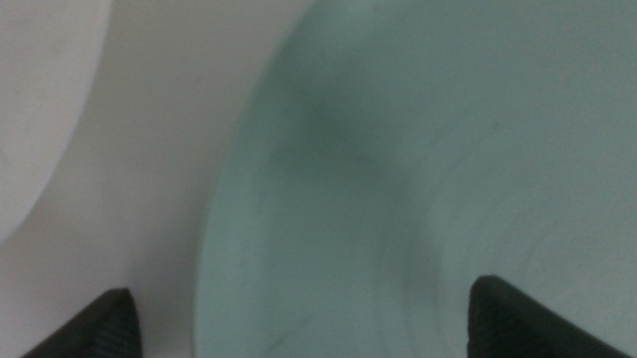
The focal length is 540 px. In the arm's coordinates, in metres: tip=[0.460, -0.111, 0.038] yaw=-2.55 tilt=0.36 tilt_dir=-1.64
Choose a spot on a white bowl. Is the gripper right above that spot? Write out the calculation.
White bowl: pixel (6, 28)
Where the gripper would land: (299, 317)
Error right in the image ≈ -0.059 m
Error up in the image ≈ 0.068 m
Image right, in the arm's axes = (cos(yaw), sin(yaw)) = (cos(-2.55), sin(-2.55)) = (-0.830, -0.558)
Image up, in the arm's axes = (-sin(yaw), cos(yaw)) = (0.558, -0.830)
Move = error right × image right + error up × image up = -0.059 × (-0.830, -0.558) + 0.068 × (0.558, -0.830) = (0.087, -0.024) m
Goal = tip + move = (0.460, -0.111) + (0.087, -0.024) = (0.547, -0.135) m
Length of the move = √(0.087² + (-0.024)²) = 0.090 m
Lined up (within 0.02 m)? 0.090 ≥ 0.02, so no
